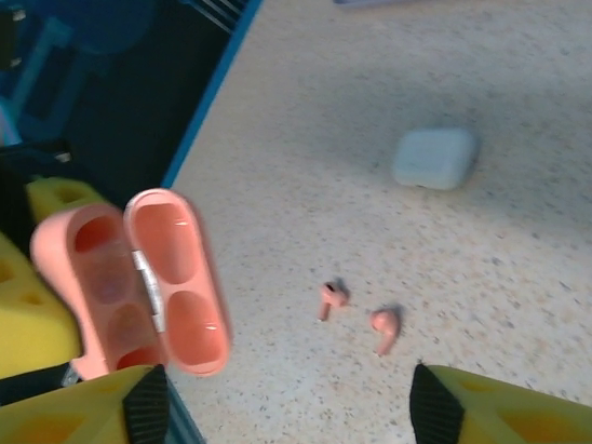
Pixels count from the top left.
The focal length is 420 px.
what depth is the speckled tabletop near (x=497, y=257) at
Report lengths in inches. Tell me briefly.
Answer:
The estimated depth of the speckled tabletop near (x=497, y=257) from the camera is 10.2 inches.
Compute the depth of point (x=158, y=270) in camera coordinates. Report lengths in inches. Tell me briefly.
Answer:
Point (x=158, y=270) lies at roughly 4.9 inches from the camera.
I'm trying to figure out if point (x=213, y=420) or point (x=476, y=74) is closer to the camera. Which? Tell me briefly.
Answer:
The nearer to the camera, of point (x=213, y=420) and point (x=476, y=74), is point (x=476, y=74).
Tell me the distance from the viewpoint to point (x=10, y=94). Report lengths in inches. Tell me briefly.
Answer:
From the viewpoint of this photo, point (x=10, y=94) is 22.9 inches away.
I'm trying to figure out if point (x=51, y=228) or point (x=273, y=70) is closer to the camera. Which? Tell me briefly.
Answer:
Between point (x=51, y=228) and point (x=273, y=70), the one closer to the camera is point (x=51, y=228).
What's the camera's distance to point (x=555, y=190) in inches? Tell me briefly.
Answer:
The distance from the camera to point (x=555, y=190) is 9.8 inches.
